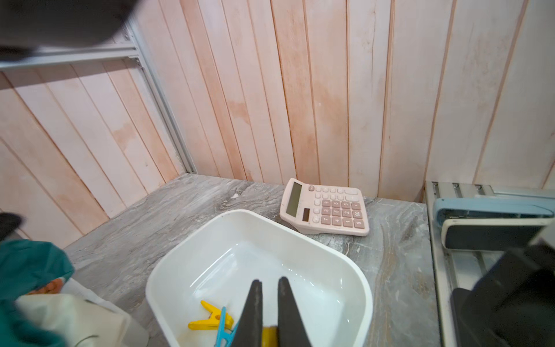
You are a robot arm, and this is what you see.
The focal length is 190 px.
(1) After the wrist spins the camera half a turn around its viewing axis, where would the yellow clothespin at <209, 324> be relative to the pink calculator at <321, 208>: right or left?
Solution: Right.
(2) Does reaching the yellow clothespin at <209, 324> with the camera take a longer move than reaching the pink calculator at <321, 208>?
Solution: No.
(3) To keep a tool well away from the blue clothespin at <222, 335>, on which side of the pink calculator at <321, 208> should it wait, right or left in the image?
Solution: Right.
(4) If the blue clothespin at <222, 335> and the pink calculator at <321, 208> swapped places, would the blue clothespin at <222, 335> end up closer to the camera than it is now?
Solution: No.
